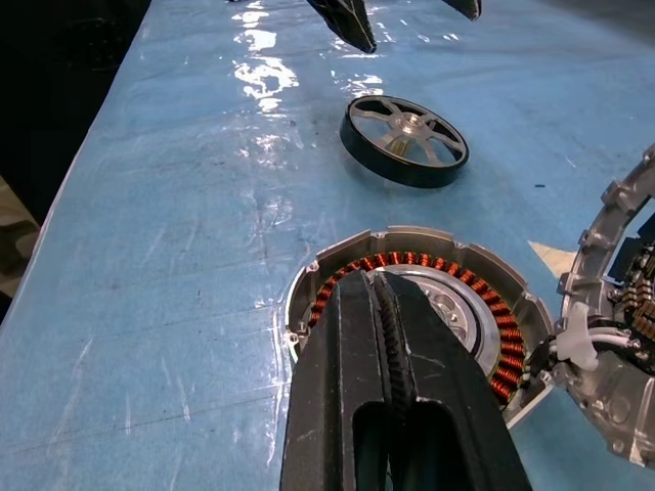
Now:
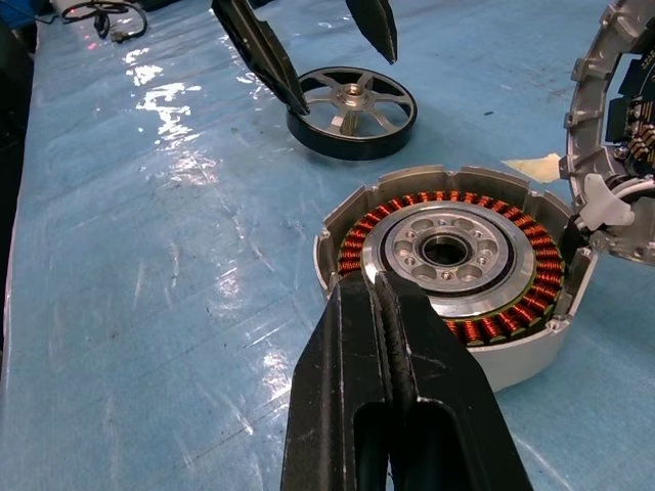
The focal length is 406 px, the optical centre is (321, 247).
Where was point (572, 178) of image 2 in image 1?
[566, 297]
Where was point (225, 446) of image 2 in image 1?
[162, 424]
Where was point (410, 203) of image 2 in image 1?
[409, 261]
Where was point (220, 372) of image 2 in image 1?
[185, 355]
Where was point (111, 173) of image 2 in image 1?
[171, 131]
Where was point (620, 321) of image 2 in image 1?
[568, 452]
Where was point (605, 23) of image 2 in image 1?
[647, 158]
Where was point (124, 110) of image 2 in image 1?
[207, 71]
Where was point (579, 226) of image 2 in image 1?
[551, 349]
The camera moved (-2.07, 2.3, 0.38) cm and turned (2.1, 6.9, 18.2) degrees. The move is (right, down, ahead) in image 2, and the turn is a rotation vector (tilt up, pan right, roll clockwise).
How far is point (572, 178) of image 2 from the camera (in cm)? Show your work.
Match in image 1: (566, 297)
Lens distortion: small
Without the rotation = (566, 297) rotated by (-2.1, -6.9, -18.2) degrees = (510, 241)
Shift in y = 241 - 178 = 63 px
Pixels from centre = 241 - 247 = -6 px
Depth = (focal length × move down - pixels from centre × move ahead) / shift = (406 × 2.3 - (-6) × 0.38) / 63 = (933.8 - (-2.28)) / 63 = 936.08 / 63 = 14.9 cm
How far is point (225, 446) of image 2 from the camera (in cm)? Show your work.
Match in image 1: (162, 424)
Lens distortion: small
Without the rotation = (162, 424) rotated by (-2.1, -6.9, -18.2) degrees = (171, 503)
Shift in y = 503 - 446 = 57 px
Pixels from centre = 503 - 247 = 256 px
Depth = (focal length × move down - pixels from centre × move ahead) / shift = (406 × 2.3 - 256 × 0.38) / 57 = (933.8 - 97.28) / 57 = 836.52 / 57 = 14.7 cm
